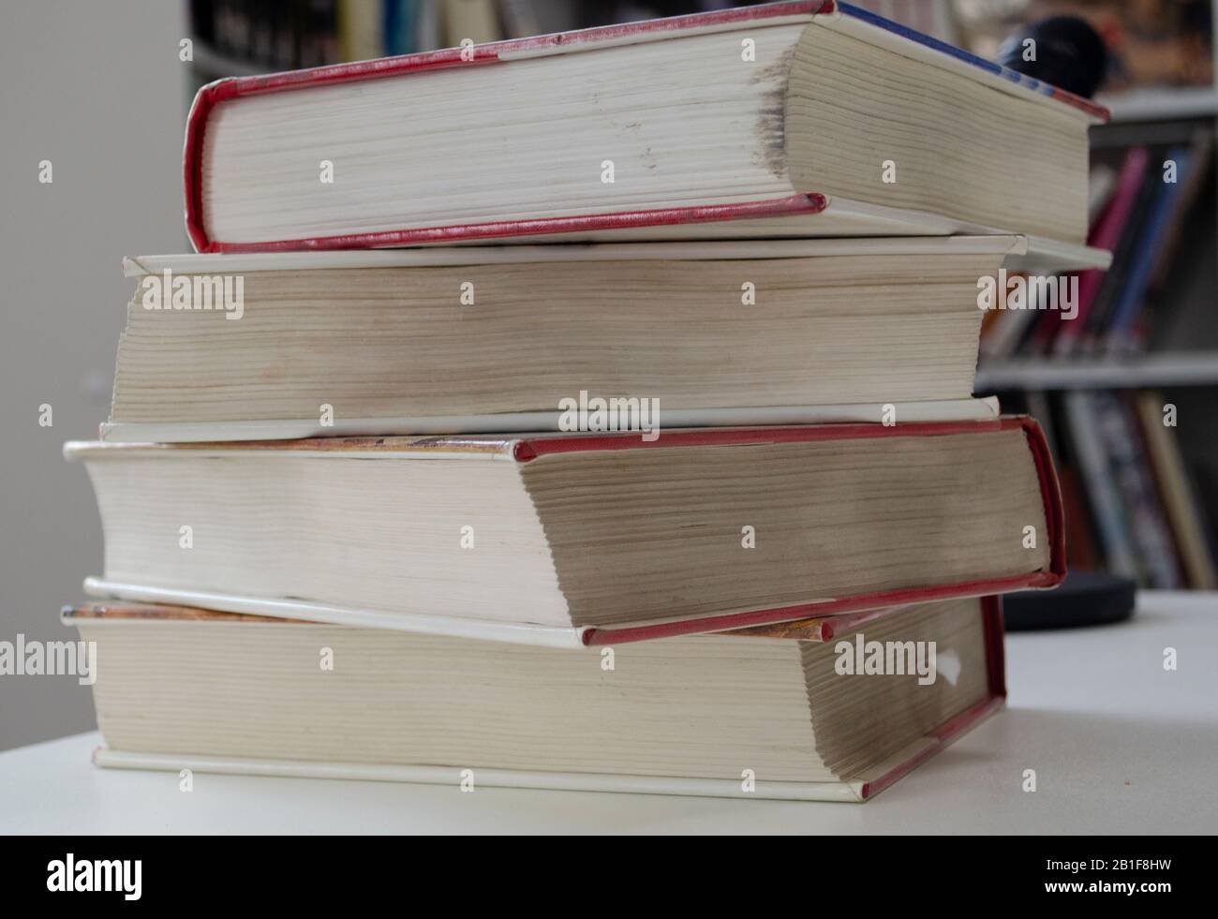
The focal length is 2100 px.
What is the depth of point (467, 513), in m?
0.532
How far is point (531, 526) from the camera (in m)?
0.516
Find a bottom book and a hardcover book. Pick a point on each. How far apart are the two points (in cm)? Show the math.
Bottom book: at (546, 699), depth ≈ 56.3 cm
Hardcover book: at (585, 527), depth ≈ 51.9 cm
Gap across the image ≈ 4.9 cm
Depth gap = 56.3 − 51.9 = 4.4 cm
Straight-line distance = √(gap across the image² + depth gap²) = √(4.9² + 4.4²) = 6.6 cm
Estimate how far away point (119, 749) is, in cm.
61.1
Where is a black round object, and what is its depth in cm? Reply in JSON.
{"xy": [1071, 602], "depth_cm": 82.3}
